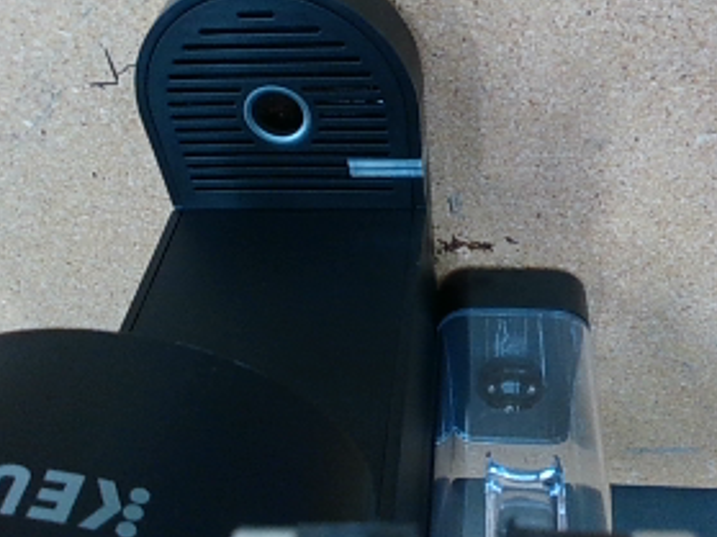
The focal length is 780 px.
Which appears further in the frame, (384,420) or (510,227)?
(510,227)

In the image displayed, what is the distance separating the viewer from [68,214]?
426 millimetres

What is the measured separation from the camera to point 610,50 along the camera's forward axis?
0.320m

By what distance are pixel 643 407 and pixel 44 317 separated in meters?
0.372

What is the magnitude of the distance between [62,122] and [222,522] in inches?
11.18

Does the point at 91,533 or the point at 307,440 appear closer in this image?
the point at 91,533

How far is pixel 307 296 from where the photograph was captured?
319 millimetres

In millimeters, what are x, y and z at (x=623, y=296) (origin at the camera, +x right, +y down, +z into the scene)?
(141, 15, 418)

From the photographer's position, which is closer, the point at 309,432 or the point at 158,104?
the point at 309,432

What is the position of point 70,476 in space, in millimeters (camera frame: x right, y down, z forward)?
(-53, 38, 147)

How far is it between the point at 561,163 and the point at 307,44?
0.439 feet

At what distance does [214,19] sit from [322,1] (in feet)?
0.140

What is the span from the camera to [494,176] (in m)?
0.372

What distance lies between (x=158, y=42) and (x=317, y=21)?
0.064 metres

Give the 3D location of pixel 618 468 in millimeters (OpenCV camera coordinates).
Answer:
(174, 135, 530)

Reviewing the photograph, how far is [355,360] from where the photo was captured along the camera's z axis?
0.962 feet

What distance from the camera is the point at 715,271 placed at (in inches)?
15.62

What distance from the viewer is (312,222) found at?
0.353 meters

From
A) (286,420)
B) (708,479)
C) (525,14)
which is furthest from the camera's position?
(708,479)

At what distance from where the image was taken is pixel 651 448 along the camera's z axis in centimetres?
50.9

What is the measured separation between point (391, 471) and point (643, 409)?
27.6cm

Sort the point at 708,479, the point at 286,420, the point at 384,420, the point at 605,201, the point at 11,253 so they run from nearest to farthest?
the point at 286,420 → the point at 384,420 → the point at 605,201 → the point at 11,253 → the point at 708,479

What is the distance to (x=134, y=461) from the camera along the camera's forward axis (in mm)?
151
